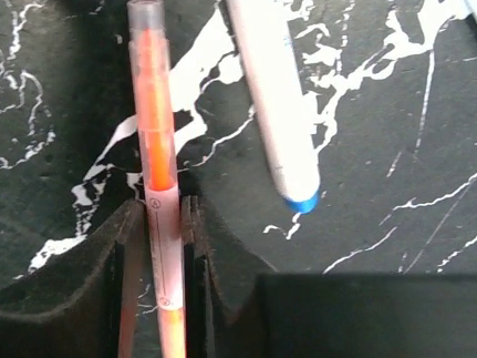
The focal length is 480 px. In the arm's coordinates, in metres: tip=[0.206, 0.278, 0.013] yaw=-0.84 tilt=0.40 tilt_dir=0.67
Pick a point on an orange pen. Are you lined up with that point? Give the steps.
Orange pen: pixel (146, 8)
Spot straight below the gripper: (161, 206)
Error right in the image ~ -0.003 m
Error up in the image ~ 0.061 m
Image right, in the arm's axes = (cos(yaw), sin(yaw)) = (cos(-0.84), sin(-0.84)) = (0.667, -0.745)
Image up, in the arm's axes = (-sin(yaw), cos(yaw)) = (0.745, 0.667)
Move = error right * image right + error up * image up = -0.003 * (0.667, -0.745) + 0.061 * (0.745, 0.667) = (0.043, 0.043) m
Target = tip + move = (0.206, 0.278) + (0.043, 0.043) = (0.249, 0.321) m
Distance to move = sqrt(0.043**2 + 0.043**2) = 0.061 m
Lined up (within 0.02 m)? 0.061 >= 0.02, so no
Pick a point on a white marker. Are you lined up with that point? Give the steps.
White marker: pixel (289, 154)
Spot straight below the gripper: (161, 206)
Error right in the image ~ 0.037 m
Error up in the image ~ 0.020 m
Image right, in the arm's axes = (cos(yaw), sin(yaw)) = (cos(-0.84), sin(-0.84)) = (0.667, -0.745)
Image up, in the arm's axes = (-sin(yaw), cos(yaw)) = (0.745, 0.667)
Move = error right * image right + error up * image up = 0.037 * (0.667, -0.745) + 0.020 * (0.745, 0.667) = (0.040, -0.014) m
Target = tip + move = (0.206, 0.278) + (0.040, -0.014) = (0.246, 0.264) m
Distance to move = sqrt(0.040**2 + (-0.014)**2) = 0.042 m
Lined up (within 0.02 m)? 0.042 >= 0.02, so no
